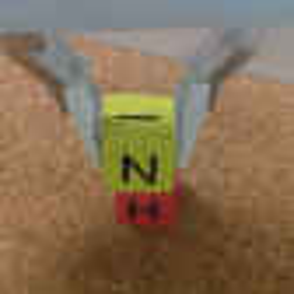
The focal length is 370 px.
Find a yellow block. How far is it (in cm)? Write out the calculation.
Position in the image: (138, 145)
Edges: (103, 143), (173, 143)
Apparent size = 173 - 103 = 70 px
Real size: about 3.2 cm
Depth = focal length * real size / apparent size = 370 * 3.2 / 70 = 16.9 cm
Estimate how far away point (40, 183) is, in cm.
23.7
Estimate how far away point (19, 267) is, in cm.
20.2
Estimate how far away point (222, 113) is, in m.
0.285
